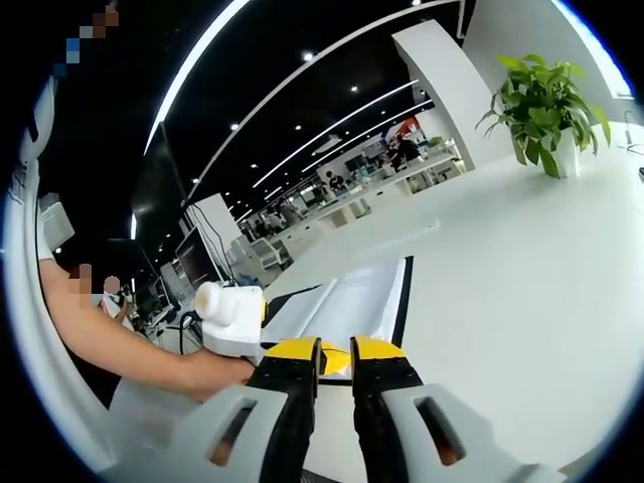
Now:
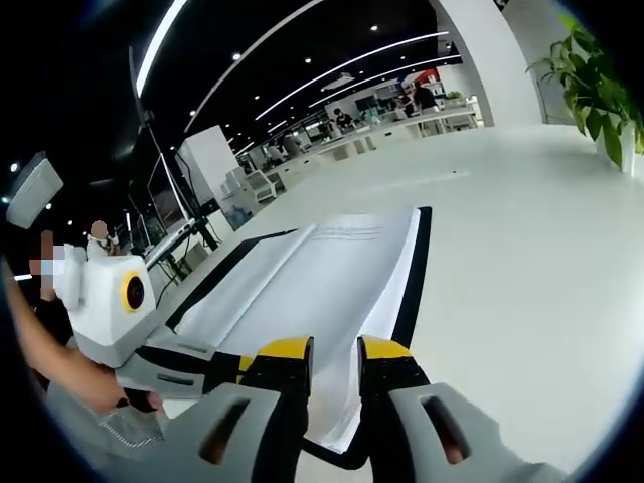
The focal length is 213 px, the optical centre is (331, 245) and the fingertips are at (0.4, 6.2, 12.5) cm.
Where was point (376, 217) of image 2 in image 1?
[372, 269]
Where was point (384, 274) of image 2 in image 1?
[379, 308]
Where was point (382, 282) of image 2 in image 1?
[378, 314]
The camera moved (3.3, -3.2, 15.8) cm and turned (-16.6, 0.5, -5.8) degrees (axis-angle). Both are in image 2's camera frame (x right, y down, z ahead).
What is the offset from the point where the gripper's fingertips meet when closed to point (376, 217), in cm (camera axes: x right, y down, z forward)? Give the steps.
In image 1: (372, 269)
Lens distortion: small
Without the rotation = (372, 269) rotated by (16.6, -0.5, 5.8) degrees = (371, 211)
Disparity in y = 211 - 217 = -6 px, too small to triangulate
Depth by eye: about 31.4 cm
Right of the camera: about 6.9 cm
Down from the camera: about -4.2 cm
From the fingertips = (right, down, depth) - fingertips = (6.9, -4.2, 31.4) - (0.4, 6.2, 12.5) = (6.5, -10.4, 18.9) cm
Between the fingers? no
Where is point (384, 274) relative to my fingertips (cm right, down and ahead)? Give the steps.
In image 1: (379, 308)
Lens distortion: too large to triangulate
Depth by eye: about 20.5 cm
Right of the camera: about 5.3 cm
Down from the camera: about 2.8 cm
From the fingertips = (right, down, depth) - fingertips = (5.3, 2.8, 20.5) - (0.4, 6.2, 12.5) = (4.9, -3.4, 8.0) cm
Between the fingers? no
